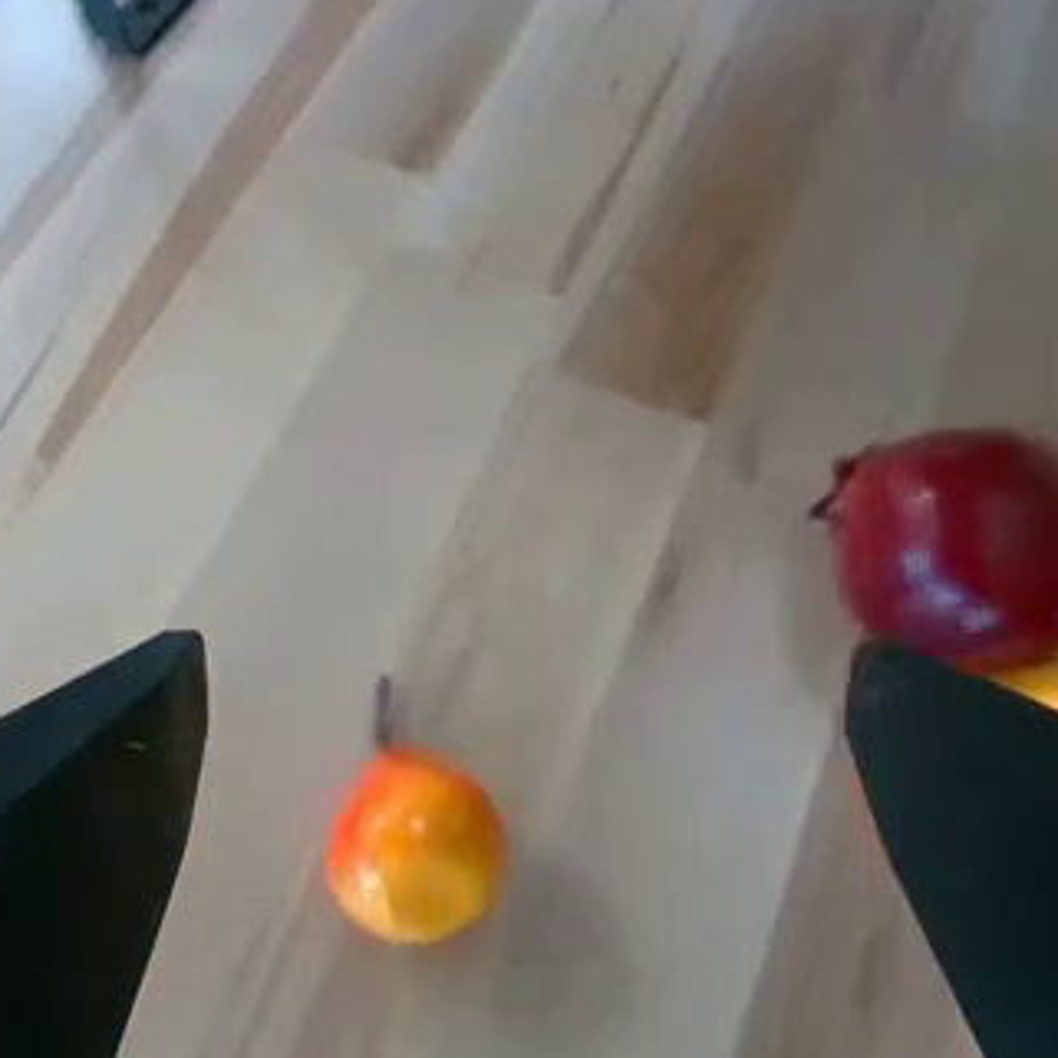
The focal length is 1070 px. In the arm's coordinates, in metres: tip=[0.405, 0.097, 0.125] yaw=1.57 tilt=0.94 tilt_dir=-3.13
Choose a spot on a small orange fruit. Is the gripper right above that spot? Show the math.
Small orange fruit: pixel (413, 848)
Where the gripper would land: (504, 939)
Gap right in the picture ~ -0.015 m
Gap up in the picture ~ 0.009 m
Picture right, in the arm's axes = (cos(yaw), sin(yaw)) = (cos(1.57), sin(1.57)) = (0.001, 1.000)
Picture up, in the arm's axes = (-sin(yaw), cos(yaw)) = (-1.000, 0.001)
Move = gap right * picture right + gap up * picture up = -0.015 * (0.001, 1.000) + 0.009 * (-1.000, 0.001) = (-0.009, -0.015) m
Target = tip + move = (0.405, 0.097) + (-0.009, -0.015) = (0.396, 0.082) m
Length of the move = sqrt((-0.009)**2 + (-0.015)**2) = 0.017 m
Lined up (within 0.02 m)? 0.017 < 0.02, so yes
